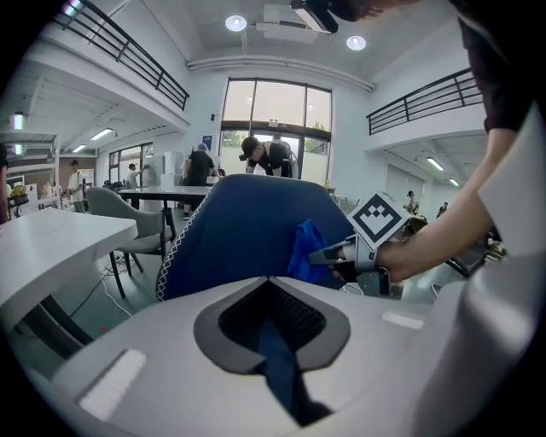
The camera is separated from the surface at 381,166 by 11.9 feet.
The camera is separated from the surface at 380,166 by 11.9 feet.
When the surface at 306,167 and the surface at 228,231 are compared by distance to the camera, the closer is the surface at 228,231.
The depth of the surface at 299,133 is 11.8 feet.
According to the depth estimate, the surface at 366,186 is 12.4 feet from the camera.
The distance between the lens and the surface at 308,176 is 13.1 feet.
